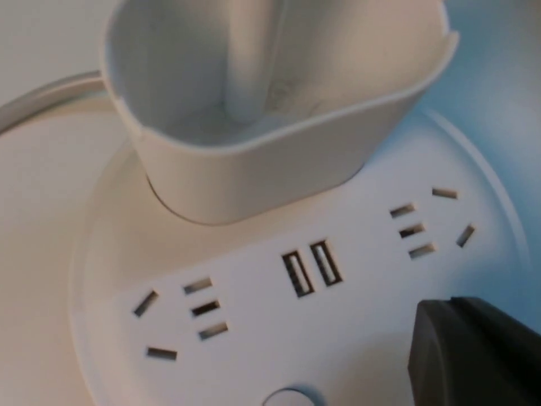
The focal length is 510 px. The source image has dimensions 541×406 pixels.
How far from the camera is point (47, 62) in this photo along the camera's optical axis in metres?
0.175

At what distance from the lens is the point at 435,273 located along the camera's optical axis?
0.450ft

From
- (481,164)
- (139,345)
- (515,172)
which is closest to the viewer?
(139,345)

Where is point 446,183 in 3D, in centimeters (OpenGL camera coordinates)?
(5.0, 0.5, -14.5)

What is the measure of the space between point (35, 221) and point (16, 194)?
11 millimetres

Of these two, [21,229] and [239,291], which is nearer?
[239,291]

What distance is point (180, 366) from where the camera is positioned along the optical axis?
12.6cm

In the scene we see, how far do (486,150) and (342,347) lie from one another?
0.309ft

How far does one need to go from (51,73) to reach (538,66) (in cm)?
17.5

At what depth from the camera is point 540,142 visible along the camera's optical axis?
0.184 meters

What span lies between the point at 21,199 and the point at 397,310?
0.397ft

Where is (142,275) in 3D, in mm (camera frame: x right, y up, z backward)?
(-33, -19, -132)

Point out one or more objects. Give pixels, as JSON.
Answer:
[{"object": "small cup", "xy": [256, 164]}, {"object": "round button", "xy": [290, 397]}]

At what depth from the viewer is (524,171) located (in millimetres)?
180

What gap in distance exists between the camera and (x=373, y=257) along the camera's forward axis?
13.7 cm

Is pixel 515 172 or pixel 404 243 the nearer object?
pixel 404 243

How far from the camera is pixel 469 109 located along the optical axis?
184 millimetres

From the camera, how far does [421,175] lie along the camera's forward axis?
0.145m
